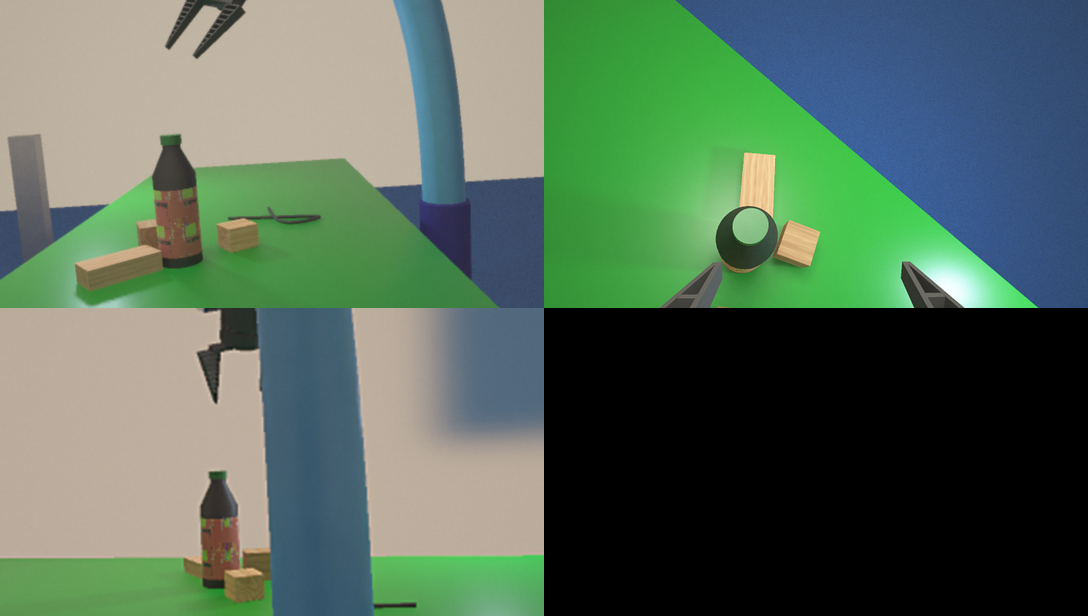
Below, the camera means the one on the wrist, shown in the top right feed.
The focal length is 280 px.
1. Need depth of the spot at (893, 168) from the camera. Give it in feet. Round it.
roughly 5 ft
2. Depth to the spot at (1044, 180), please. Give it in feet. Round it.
roughly 6 ft
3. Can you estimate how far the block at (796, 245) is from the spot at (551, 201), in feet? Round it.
roughly 1 ft
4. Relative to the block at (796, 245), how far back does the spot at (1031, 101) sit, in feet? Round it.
roughly 6 ft
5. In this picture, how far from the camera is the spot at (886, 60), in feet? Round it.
roughly 6 ft
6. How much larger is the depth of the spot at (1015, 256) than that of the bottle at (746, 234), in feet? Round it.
roughly 4 ft
